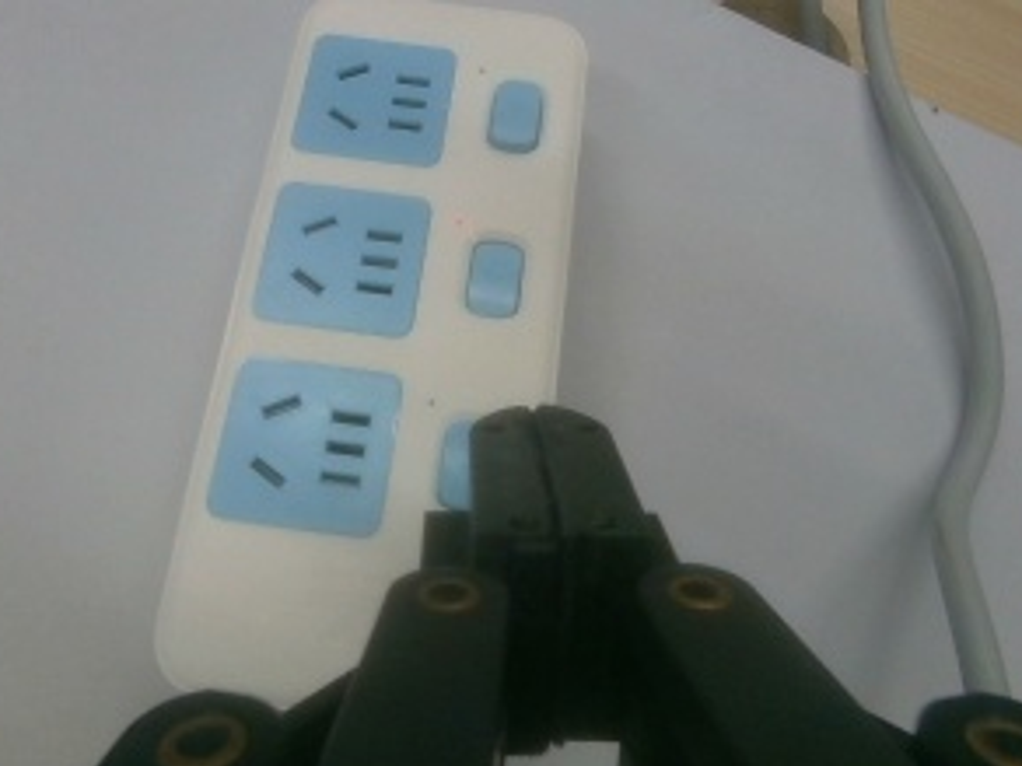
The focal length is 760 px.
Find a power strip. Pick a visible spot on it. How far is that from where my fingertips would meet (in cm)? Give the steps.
Where the fingertips would meet: pixel (524, 463), depth ~ 11.2 cm
Power strip: pixel (397, 323), depth ~ 16.1 cm
Ahead = object depth - fingertip depth = 16.1 - 11.2 = 4.9 cm
Right of the fingertips ~ -2.3 cm
Down from the fingertips ~ -2.7 cm
Straight-line distance = sqrt(ahead**2 + right**2 + down**2) = sqrt(4.9**2 + (-2.3)**2 + (-2.7)**2) = 6.0 cm
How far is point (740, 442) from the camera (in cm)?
18.7
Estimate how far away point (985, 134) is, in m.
0.216
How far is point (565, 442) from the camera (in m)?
0.105
